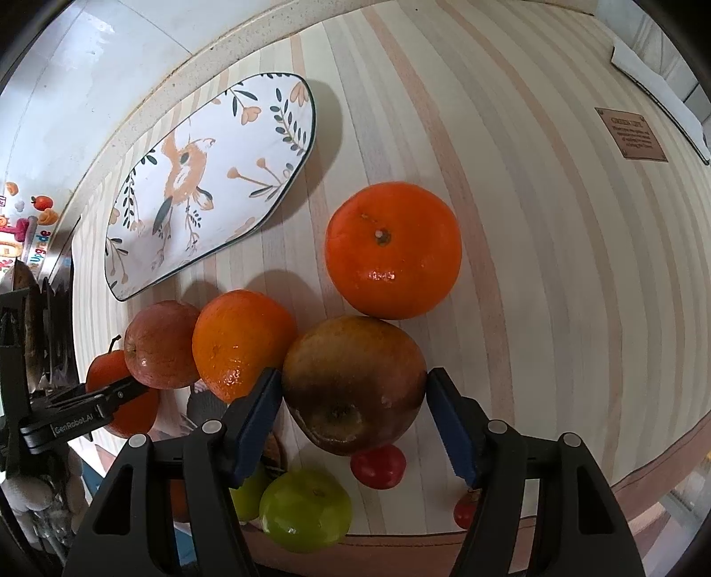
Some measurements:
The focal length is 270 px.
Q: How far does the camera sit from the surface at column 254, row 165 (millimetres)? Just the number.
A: 172
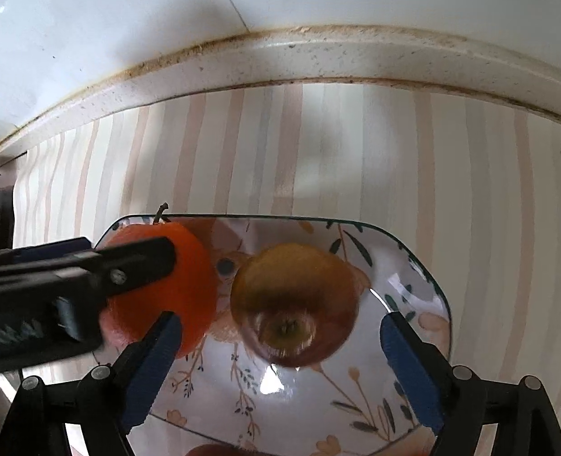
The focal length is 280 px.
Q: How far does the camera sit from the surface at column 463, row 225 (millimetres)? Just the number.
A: 152
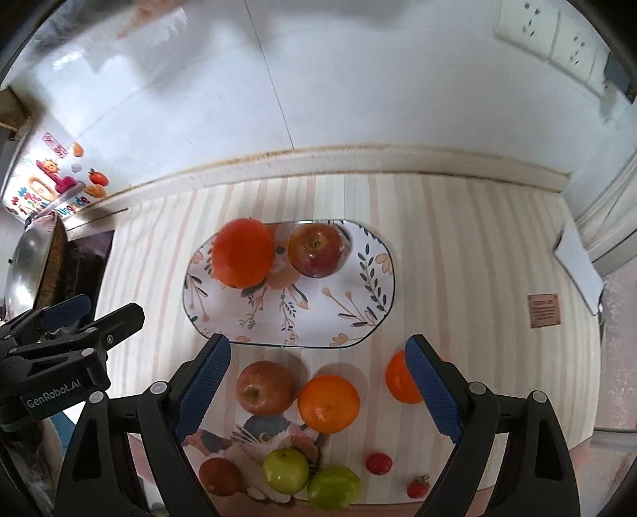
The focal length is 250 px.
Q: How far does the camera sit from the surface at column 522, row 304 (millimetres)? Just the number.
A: 251
